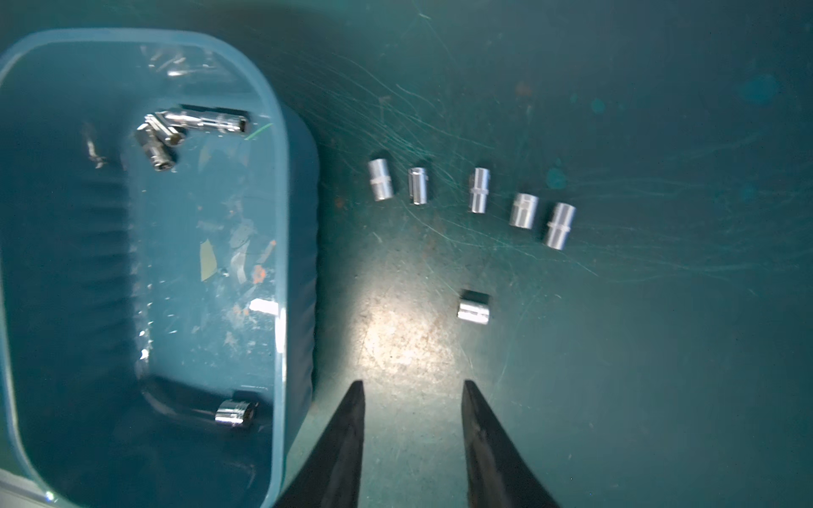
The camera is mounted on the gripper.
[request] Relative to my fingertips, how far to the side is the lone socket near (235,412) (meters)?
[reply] 0.124 m left
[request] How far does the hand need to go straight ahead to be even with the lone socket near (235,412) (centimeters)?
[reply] 7.1 cm
